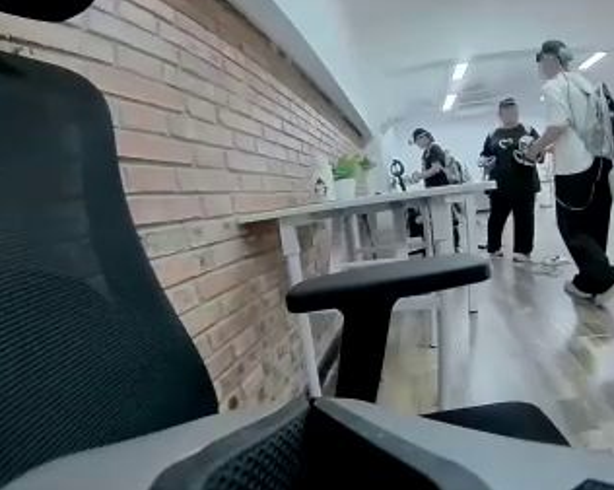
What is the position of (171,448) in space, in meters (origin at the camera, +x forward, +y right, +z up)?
(0.067, -0.038, -0.057)

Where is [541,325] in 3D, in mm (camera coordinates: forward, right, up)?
(1351, 1318, -443)

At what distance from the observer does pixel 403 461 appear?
6.3cm

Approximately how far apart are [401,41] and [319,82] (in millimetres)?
2208

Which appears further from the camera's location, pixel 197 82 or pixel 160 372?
pixel 197 82

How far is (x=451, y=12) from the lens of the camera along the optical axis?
2722 mm

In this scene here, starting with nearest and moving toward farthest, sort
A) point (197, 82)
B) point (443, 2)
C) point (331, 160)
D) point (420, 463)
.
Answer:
point (420, 463)
point (197, 82)
point (331, 160)
point (443, 2)

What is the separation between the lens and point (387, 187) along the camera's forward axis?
10.462 feet

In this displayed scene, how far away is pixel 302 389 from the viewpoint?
106.6cm

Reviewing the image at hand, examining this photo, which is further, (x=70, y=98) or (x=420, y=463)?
(x=70, y=98)

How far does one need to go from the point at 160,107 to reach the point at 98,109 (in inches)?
9.30

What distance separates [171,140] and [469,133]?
4815 millimetres

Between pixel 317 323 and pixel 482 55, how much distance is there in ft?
12.124

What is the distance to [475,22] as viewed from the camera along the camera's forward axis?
2712 millimetres

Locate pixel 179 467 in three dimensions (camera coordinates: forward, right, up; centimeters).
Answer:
(5.9, -3.2, -5.6)

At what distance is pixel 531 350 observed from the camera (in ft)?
3.780

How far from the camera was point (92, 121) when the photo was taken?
0.335 meters

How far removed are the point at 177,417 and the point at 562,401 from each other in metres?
1.239

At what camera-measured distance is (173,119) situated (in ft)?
1.972

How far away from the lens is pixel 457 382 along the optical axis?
108.6cm

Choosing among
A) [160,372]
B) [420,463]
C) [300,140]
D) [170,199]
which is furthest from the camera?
[300,140]

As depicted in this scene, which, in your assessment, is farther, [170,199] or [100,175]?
[170,199]

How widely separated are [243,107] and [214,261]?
53.4 centimetres
